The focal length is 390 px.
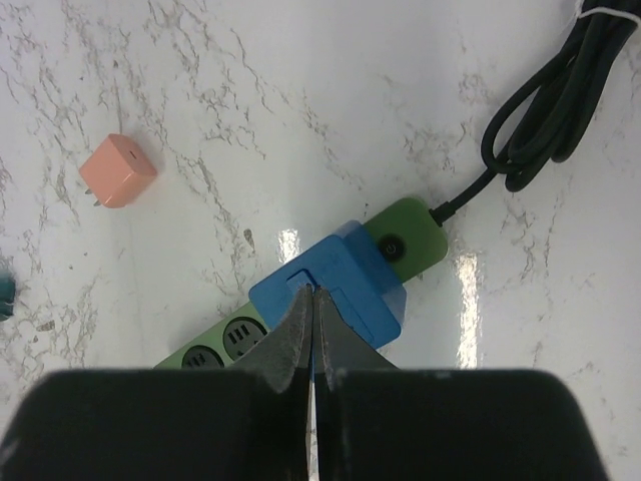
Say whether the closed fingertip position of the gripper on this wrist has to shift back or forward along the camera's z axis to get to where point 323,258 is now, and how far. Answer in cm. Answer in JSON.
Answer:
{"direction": "forward", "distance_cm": 3.9}

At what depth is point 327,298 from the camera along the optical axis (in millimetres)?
129

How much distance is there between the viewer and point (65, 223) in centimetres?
35.4

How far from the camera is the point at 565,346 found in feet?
0.824

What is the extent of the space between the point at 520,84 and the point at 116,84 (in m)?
0.304

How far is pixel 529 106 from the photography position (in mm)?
232

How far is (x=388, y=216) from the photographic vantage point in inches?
9.58

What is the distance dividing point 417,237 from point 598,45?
133mm

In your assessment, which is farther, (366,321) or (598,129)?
(598,129)

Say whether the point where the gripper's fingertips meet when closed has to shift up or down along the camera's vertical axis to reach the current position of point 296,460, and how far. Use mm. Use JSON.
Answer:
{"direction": "down", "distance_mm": 18}

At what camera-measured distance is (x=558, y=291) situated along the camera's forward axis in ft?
0.815

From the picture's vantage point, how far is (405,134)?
10.32 inches

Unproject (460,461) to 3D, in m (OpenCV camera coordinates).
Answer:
(0.011, 0.017, 0.029)

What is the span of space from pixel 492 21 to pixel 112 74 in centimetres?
28.8

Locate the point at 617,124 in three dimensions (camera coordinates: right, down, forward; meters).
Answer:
(0.176, -0.069, 0.229)

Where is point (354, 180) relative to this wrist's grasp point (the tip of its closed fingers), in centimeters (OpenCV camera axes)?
(2.7, -6.3, 12.7)

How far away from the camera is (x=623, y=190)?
0.232 m

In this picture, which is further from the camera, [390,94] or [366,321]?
[390,94]

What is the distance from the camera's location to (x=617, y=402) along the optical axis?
0.247m

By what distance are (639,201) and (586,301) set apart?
0.066 meters

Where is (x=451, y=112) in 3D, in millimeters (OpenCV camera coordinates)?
(86, -83, 253)

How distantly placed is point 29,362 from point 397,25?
1.484ft

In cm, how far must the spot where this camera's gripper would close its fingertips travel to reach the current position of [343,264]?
4.1

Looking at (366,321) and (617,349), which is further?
(617,349)

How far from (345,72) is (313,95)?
2.6 cm

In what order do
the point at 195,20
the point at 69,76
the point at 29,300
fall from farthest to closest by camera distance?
the point at 29,300
the point at 69,76
the point at 195,20

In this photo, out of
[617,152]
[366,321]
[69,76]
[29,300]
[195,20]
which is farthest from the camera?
[29,300]
